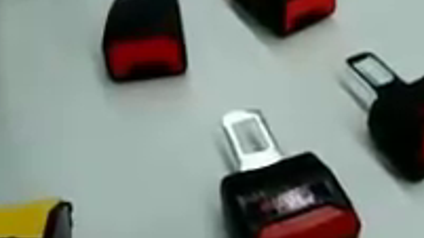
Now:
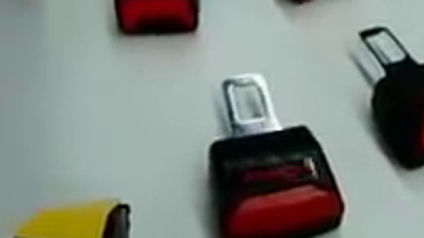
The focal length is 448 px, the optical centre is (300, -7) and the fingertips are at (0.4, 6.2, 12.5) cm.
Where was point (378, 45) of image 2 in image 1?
[366, 69]
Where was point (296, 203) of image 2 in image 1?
[314, 226]
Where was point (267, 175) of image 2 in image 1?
[281, 202]
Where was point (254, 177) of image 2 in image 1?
[269, 206]
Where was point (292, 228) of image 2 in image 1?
out of view
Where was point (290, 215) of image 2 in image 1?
out of view
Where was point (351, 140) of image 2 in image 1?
[354, 161]
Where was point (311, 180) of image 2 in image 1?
[326, 202]
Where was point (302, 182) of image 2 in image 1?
[318, 205]
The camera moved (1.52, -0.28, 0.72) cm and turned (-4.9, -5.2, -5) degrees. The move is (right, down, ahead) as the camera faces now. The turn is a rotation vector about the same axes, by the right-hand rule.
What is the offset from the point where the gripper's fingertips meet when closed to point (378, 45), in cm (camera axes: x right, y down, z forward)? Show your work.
In image 1: (366, 69)
Lens distortion: small
Without the rotation = (366, 69) rotated by (4.9, 5.2, 5) degrees = (402, 38)
Disparity in x = 402 − 378 = 24 px
Pixels from centre = 402 − 300 = 102 px
Depth = (focal length × move right − pixels from centre × move ahead) / disparity = (448 × 1.52 − 102 × 0.72) / 24 = (680.96 − 73.44) / 24 = 607.52 / 24 = 25.3 cm
Right of the camera = (x − centre x) × depth / focal length = (378 − 300) × 25.3 / 448 = 4.4 cm
Down from the camera = (y − centre y) × depth / focal length = (45 − (-7)) × 25.3 / 448 = 2.9 cm
From the fingertips = (right, down, depth) − fingertips = (4.4, 2.9, 25.3) − (0.4, 6.2, 12.5) = (4.0, -3.3, 12.8) cm
Between the fingers? no
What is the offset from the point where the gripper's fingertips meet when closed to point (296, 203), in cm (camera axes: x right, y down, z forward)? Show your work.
In image 1: (314, 226)
Lens distortion: large, but it has little effect on this depth
Without the rotation = (314, 226) rotated by (4.9, 5.2, 5) degrees = (335, 182)
Disparity in x = 335 − 296 = 39 px
Pixels from centre = 335 − 300 = 35 px
Depth = (focal length × move right − pixels from centre × move ahead) / disparity = (448 × 1.52 − 35 × 0.72) / 39 = (680.96 − 25.2) / 39 = 655.76 / 39 = 16.8 cm
Right of the camera ≈ -0.2 cm
Down from the camera ≈ 8.6 cm
From the fingertips = (right, down, depth) − fingertips = (-0.2, 8.6, 16.8) − (0.4, 6.2, 12.5) = (-0.6, 2.4, 4.3) cm
Between the fingers? no
